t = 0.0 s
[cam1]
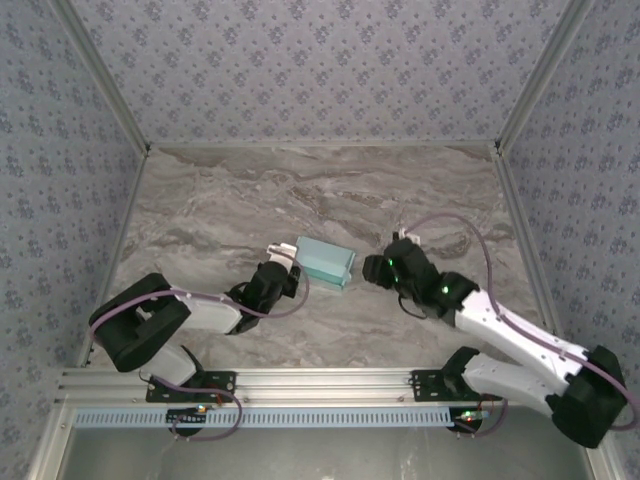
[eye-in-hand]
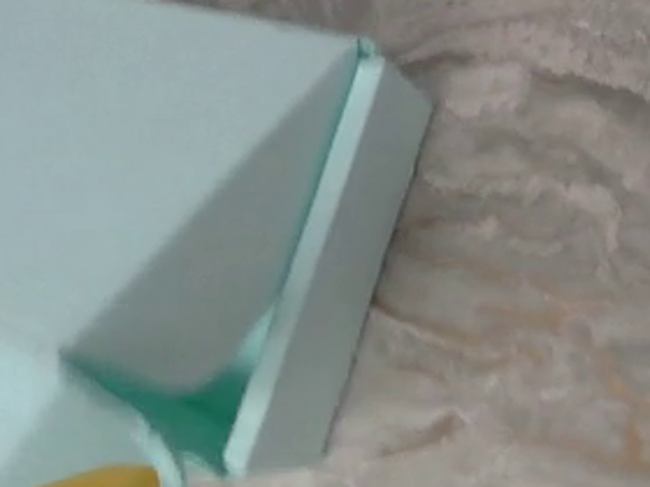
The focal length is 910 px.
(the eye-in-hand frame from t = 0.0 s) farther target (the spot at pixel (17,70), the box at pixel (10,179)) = spot at pixel (17,70)
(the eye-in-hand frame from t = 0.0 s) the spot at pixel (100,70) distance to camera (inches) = 8.7
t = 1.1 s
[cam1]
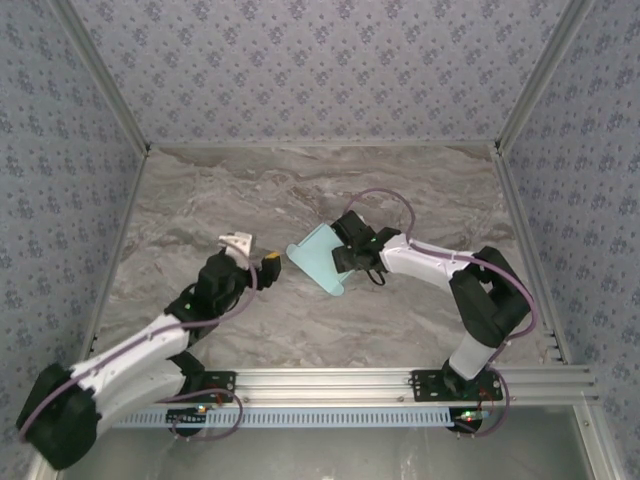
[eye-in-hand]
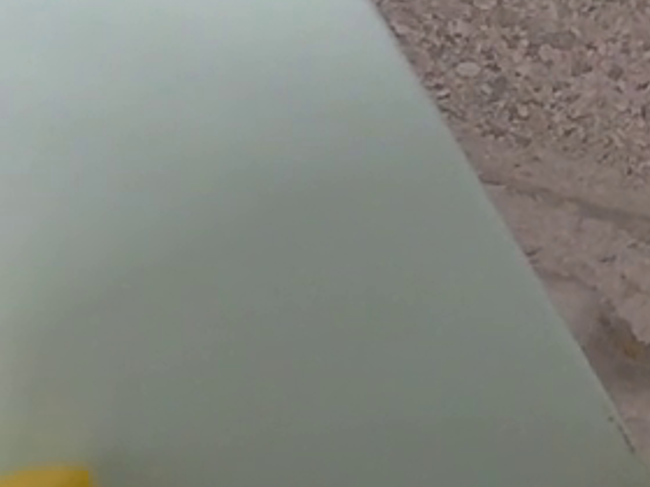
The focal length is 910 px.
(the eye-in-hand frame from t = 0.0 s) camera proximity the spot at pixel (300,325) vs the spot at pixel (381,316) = spot at pixel (300,325)
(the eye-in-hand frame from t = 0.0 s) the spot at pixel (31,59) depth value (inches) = 9.1
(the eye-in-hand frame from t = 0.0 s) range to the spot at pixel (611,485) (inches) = 8.3
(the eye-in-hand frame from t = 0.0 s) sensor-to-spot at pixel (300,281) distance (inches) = 8.2
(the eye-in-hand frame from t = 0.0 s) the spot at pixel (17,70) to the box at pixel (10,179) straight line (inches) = 1.7
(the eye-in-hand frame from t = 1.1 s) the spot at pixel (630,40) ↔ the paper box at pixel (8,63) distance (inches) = 3.6
